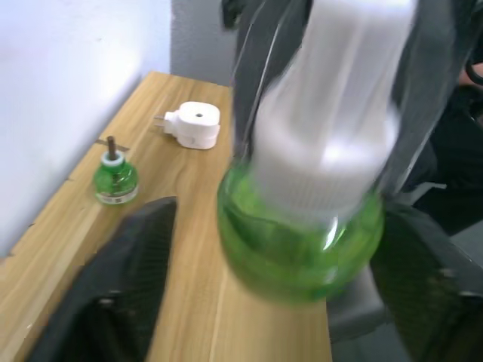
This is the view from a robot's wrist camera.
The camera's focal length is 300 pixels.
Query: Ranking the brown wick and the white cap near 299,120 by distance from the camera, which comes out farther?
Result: The brown wick is the more distant one.
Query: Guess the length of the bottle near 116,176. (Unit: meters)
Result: Around 0.057 m long.
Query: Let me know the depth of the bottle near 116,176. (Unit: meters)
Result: Depth: 0.299 m.
